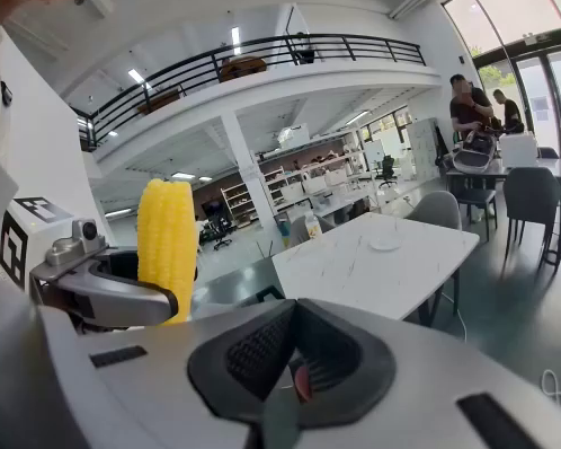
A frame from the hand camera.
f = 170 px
1. Compute the depth of the point at 163,314 in camera coordinates.
0.11 m.
2. The point at 424,251 — depth?
0.49 m.
3. Pick the nearer of the point at 386,204 and the point at 302,219.
The point at 302,219.
4. How distant is the point at 386,204 from the point at 265,104?
2.93 m.
5. distance from camera to the point at 259,97?
2.25 m.
6. For this image, is the point at 290,291 less than 0.36 m away from the camera? Yes or no?
No.
